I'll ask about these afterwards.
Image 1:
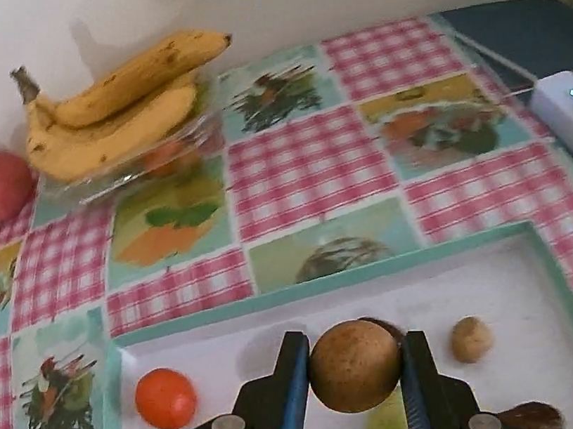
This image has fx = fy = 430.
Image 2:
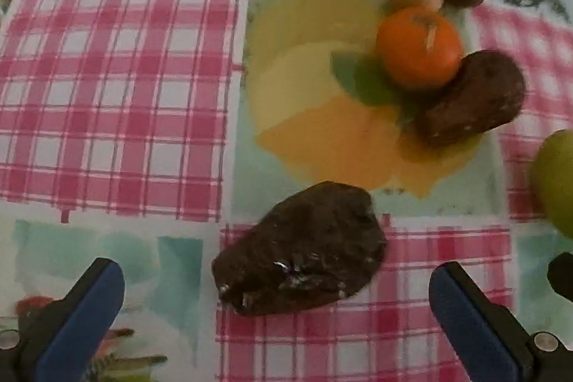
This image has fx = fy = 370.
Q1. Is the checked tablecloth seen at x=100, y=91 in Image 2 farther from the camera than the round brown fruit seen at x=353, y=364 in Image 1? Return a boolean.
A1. true

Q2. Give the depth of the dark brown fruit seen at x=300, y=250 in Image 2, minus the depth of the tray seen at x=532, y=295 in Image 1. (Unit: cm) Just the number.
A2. -15.3

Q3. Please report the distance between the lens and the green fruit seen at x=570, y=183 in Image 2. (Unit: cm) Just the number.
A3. 11.4

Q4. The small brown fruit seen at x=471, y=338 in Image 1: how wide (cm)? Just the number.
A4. 2.5

